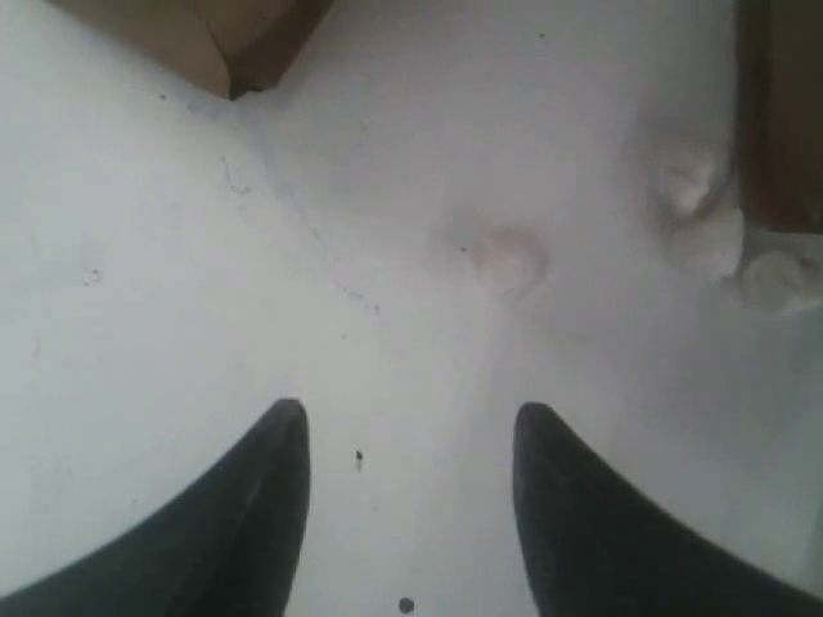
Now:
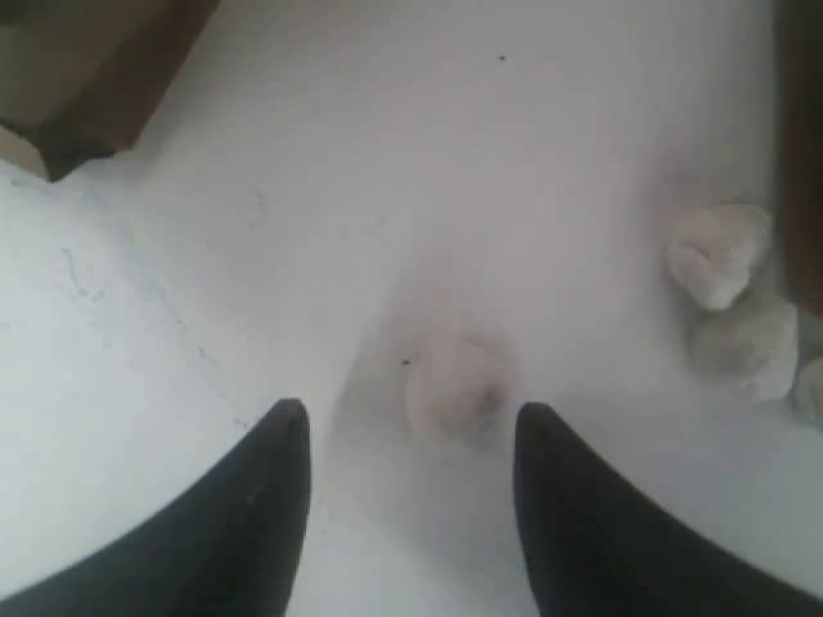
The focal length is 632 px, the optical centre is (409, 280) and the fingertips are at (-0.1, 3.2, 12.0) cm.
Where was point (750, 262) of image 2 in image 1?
[708, 177]
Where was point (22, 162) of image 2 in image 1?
[211, 86]
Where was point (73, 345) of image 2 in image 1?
[225, 226]
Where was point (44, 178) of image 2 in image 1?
[225, 97]
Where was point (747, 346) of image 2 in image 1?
[707, 241]
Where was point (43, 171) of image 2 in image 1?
[226, 92]
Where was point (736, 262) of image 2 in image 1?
[699, 178]
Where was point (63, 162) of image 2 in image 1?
[236, 89]
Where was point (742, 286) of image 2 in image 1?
[703, 193]
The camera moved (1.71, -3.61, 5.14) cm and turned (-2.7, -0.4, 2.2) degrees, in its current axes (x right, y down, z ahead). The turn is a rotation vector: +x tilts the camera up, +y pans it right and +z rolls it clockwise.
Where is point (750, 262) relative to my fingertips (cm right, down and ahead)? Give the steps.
Match in image 1: (708, 177)
Lens distortion: small
With the camera's turn undone = (708, 177) rotated by (2.7, 0.4, -2.2) degrees = (711, 134)
Disparity in y = 134 - 262 = -128 px
Pixels from centre = 134 - 280 = -146 px
Depth = (focal length * move down - pixels from centre * move ahead) / disparity = (632 * (-3.61) - (-146) * 5.14) / (-128) = (-2281.52 - (-750.44)) / (-128) = -1531.08 / (-128) = 12.0 cm
Right of the camera = (x - centre x) * depth / focal length = (750 - 409) * 12.0 / 632 = 6.5 cm
Down from the camera = (y - centre y) * depth / focal length = (262 - 280) * 12.0 / 632 = -0.3 cm
Offset = (right, down, depth) - fingertips = (6.5, -0.3, 12.0) - (-0.1, 3.2, 12.0) = (6.6, -3.5, 0.0) cm
Would the fingertips close on that exact spot? no
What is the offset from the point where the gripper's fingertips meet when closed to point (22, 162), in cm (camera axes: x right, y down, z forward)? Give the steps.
Match in image 1: (211, 86)
Lens distortion: small
With the camera's turn undone = (211, 86) rotated by (2.7, 0.4, -2.2) degrees = (205, 61)
Disparity in x = 205 - 22 = 183 px
Pixels from centre = 205 - 409 = -204 px
Depth = (focal length * move right - pixels from centre * move ahead) / disparity = (632 * 1.71 - (-204) * 5.14) / 183 = (1080.72 - (-1048.56)) / 183 = 2129.28 / 183 = 11.6 cm
Right of the camera = (x - centre x) * depth / focal length = (22 - 409) * 11.6 / 632 = -7.1 cm
Down from the camera = (y - centre y) * depth / focal length = (162 - 280) * 11.6 / 632 = -2.2 cm
Offset = (right, down, depth) - fingertips = (-7.1, -2.2, 11.6) - (-0.1, 3.2, 12.0) = (-7.0, -5.4, -0.4) cm
Would the fingertips close on that exact spot? no
